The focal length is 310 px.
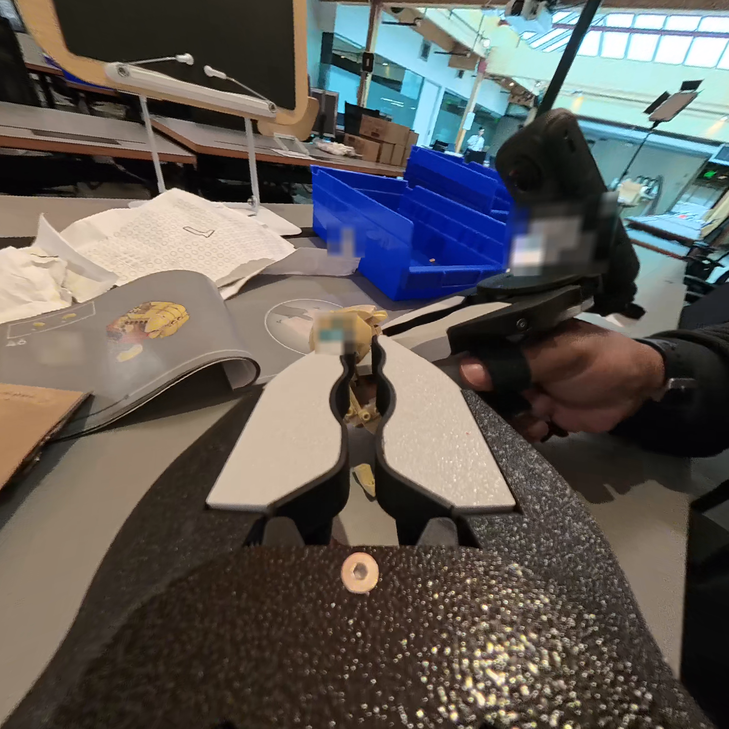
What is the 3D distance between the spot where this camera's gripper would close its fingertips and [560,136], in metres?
0.15

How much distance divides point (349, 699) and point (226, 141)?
212.3cm

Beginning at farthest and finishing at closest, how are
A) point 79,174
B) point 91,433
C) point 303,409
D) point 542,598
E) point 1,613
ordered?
point 79,174
point 91,433
point 1,613
point 303,409
point 542,598

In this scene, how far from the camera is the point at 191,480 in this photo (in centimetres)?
6.7

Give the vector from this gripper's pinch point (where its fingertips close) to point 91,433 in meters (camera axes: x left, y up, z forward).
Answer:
(0.164, -0.052, 0.041)

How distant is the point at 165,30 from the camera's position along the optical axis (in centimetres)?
38.6

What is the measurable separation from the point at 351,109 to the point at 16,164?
2216mm

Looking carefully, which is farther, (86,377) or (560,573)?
(86,377)

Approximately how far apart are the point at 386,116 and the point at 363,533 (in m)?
3.58

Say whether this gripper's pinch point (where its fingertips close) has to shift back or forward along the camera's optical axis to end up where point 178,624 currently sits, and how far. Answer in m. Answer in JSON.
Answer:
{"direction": "back", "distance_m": 0.100}

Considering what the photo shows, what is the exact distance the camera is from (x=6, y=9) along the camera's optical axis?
365.6 cm

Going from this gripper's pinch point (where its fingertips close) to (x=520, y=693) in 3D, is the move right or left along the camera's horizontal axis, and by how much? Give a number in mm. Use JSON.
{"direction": "right", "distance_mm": 20}

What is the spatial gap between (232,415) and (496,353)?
0.14 metres

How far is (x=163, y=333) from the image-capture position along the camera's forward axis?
21.8 cm

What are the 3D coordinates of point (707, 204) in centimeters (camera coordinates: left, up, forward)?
(-529.7, 246.8, 471.7)

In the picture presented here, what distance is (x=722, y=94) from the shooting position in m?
4.37

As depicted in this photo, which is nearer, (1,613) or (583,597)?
(583,597)

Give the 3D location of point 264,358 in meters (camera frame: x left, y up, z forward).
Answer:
(0.086, 0.005, 0.262)

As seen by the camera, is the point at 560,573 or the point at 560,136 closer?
the point at 560,573

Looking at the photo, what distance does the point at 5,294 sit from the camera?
0.795ft

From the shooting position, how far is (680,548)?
0.689ft

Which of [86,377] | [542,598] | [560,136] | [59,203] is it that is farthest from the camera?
[59,203]

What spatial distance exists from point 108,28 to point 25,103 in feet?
7.31

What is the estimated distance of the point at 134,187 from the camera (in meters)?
1.74

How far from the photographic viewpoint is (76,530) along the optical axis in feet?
0.48

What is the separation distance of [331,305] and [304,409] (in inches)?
11.35

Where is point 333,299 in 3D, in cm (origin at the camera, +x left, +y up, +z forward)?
(3.8, 8.0, 37.6)
